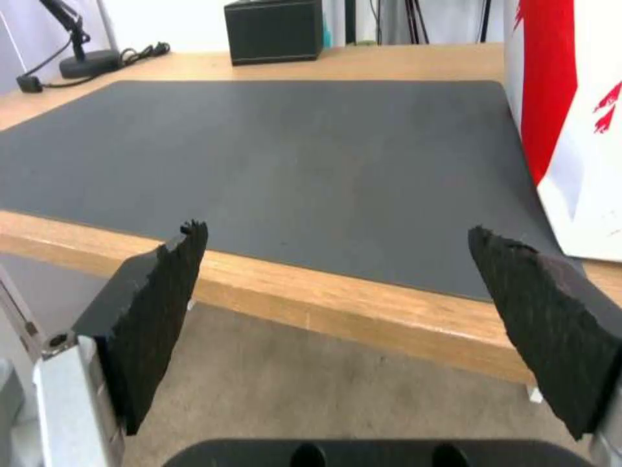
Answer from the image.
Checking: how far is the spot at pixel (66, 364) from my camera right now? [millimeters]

around 68 millimeters

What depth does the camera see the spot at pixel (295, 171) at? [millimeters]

around 387 millimeters

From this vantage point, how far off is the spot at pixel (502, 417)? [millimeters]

around 981 millimeters

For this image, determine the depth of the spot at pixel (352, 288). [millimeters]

around 256 millimeters

